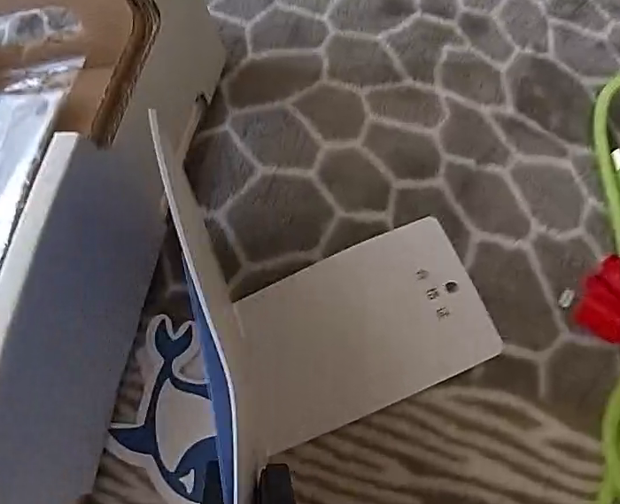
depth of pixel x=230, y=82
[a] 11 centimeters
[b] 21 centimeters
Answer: b
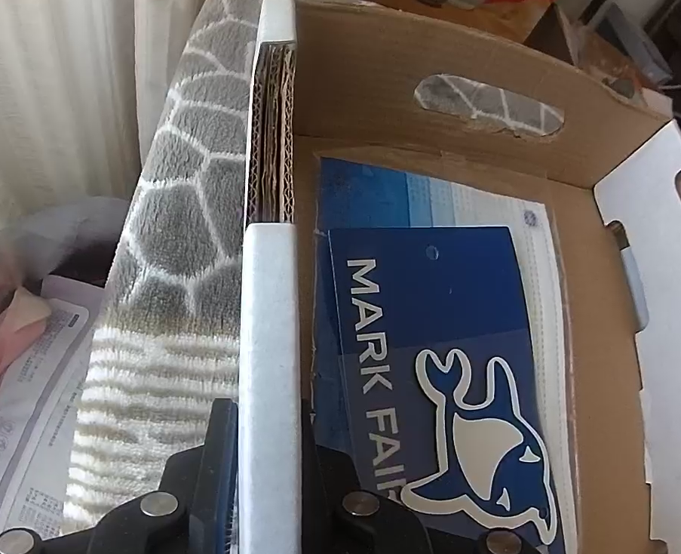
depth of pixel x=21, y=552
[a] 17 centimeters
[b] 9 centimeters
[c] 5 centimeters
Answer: c
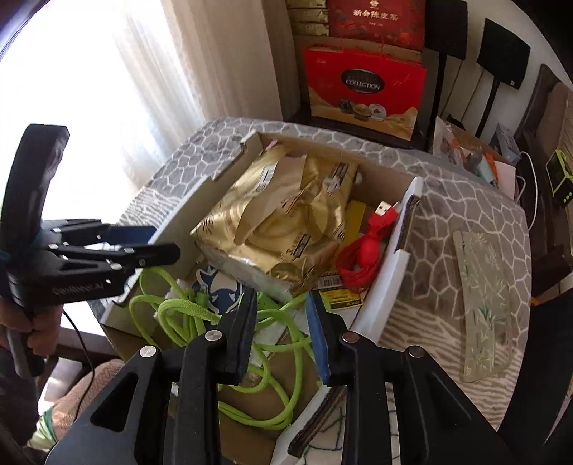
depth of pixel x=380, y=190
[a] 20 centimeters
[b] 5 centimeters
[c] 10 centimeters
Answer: a
